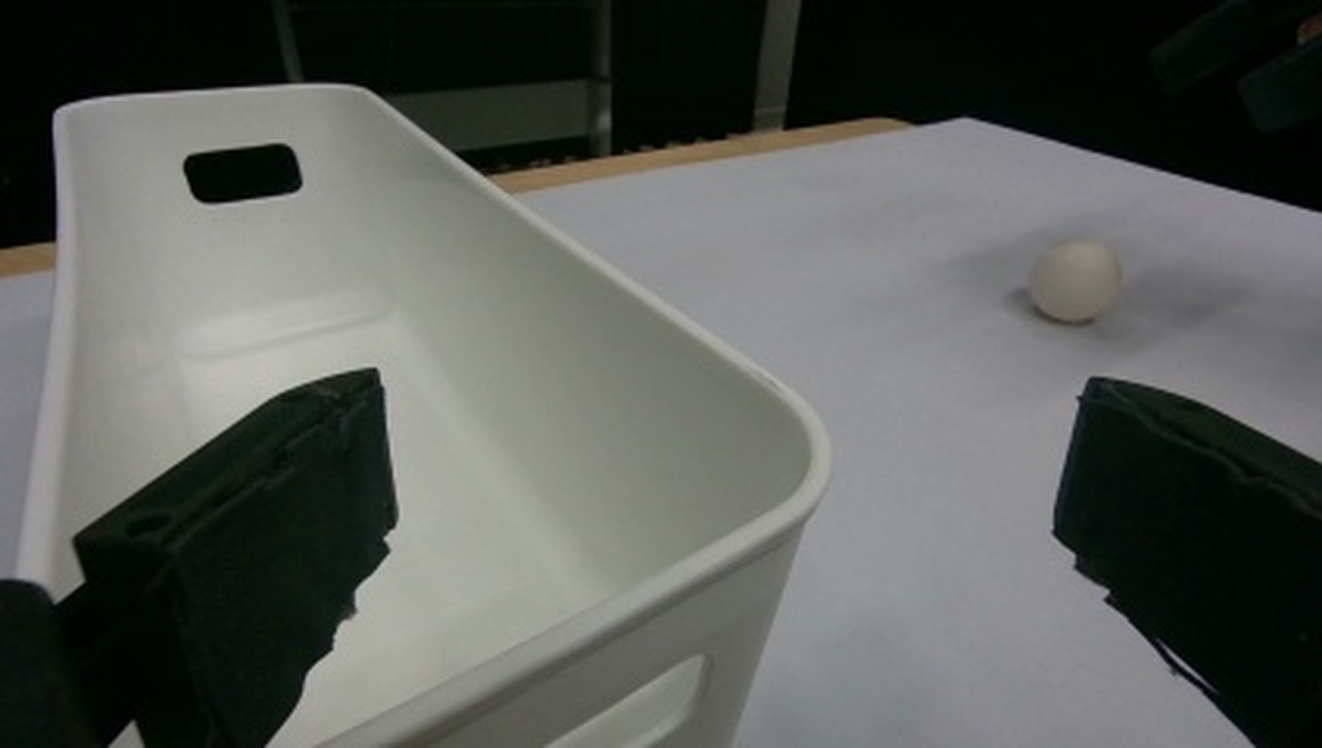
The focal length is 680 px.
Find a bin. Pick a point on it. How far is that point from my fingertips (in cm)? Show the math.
Where the fingertips would meet: pixel (718, 419), depth: about 11.4 cm
Bin: pixel (469, 388), depth: about 23.9 cm
Forward = object depth - fingertip depth = 23.9 - 11.4 = 12.5 cm
Right of the fingertips: about -7.7 cm
Down from the fingertips: about -0.3 cm
Straight-line distance = sqrt(forward^2 + right^2 + down^2) = sqrt(12.5^2 + (-7.7)^2 + (-0.3)^2) = 14.7 cm
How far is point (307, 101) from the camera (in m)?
0.267
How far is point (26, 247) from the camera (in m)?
0.386
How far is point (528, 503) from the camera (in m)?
0.213
